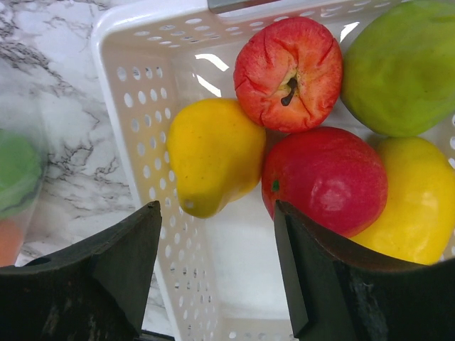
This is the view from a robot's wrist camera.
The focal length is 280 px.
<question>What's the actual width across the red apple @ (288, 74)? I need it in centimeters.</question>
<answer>Something like 6.1 cm.</answer>
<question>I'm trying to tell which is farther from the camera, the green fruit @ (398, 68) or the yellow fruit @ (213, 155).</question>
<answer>I think the yellow fruit.</answer>
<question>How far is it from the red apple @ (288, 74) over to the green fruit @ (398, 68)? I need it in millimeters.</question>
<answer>It comes to 53 mm.</answer>
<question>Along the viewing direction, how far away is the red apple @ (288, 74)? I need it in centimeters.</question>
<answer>Approximately 15.2 cm.</answer>
